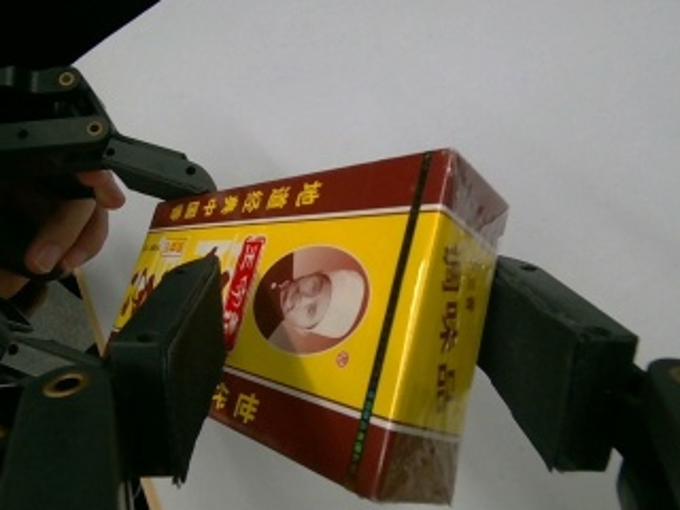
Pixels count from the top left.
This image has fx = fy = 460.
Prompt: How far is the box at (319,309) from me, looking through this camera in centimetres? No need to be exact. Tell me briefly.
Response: About 9 cm from the camera.

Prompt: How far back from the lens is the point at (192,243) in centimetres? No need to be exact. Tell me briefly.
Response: Depth: 13 cm.

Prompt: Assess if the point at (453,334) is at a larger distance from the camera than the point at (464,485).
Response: Nope.

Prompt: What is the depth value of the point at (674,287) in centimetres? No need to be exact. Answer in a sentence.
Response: I'd estimate 20 cm.

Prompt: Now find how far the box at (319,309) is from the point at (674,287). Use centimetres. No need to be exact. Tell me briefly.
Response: Somewhere around 18 cm.

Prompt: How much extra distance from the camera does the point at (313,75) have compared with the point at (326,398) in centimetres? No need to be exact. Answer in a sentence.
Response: The point at (313,75) sits 24 cm further back.

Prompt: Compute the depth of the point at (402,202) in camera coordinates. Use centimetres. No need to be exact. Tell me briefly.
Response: Close to 9 cm.

